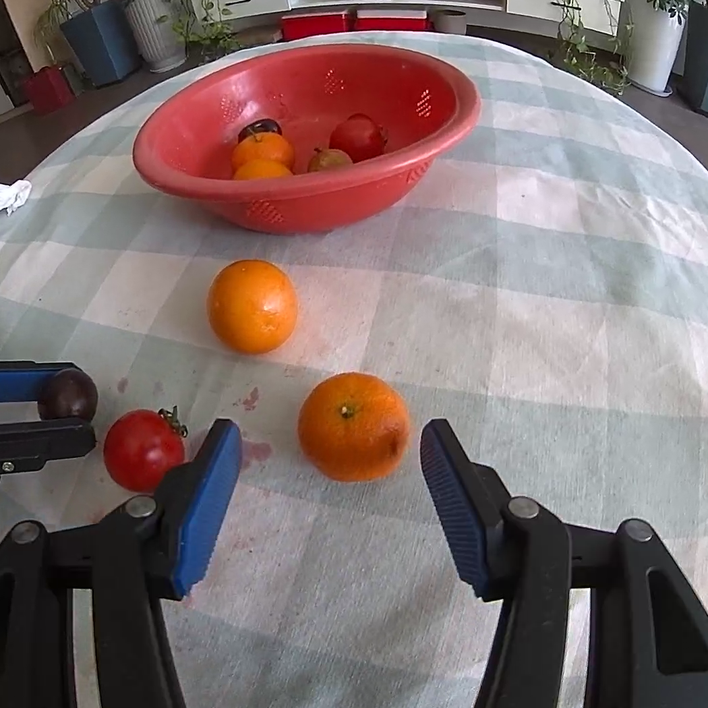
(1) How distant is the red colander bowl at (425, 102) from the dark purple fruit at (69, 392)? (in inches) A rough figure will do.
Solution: 10 in.
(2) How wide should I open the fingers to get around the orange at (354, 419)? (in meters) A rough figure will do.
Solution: 0.04 m.
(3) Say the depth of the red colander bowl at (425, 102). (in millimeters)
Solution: 233 mm.
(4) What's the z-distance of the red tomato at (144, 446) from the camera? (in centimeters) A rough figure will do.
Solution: 13 cm.
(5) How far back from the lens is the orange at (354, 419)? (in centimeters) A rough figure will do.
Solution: 13 cm.
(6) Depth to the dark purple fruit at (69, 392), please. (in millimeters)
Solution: 143 mm.
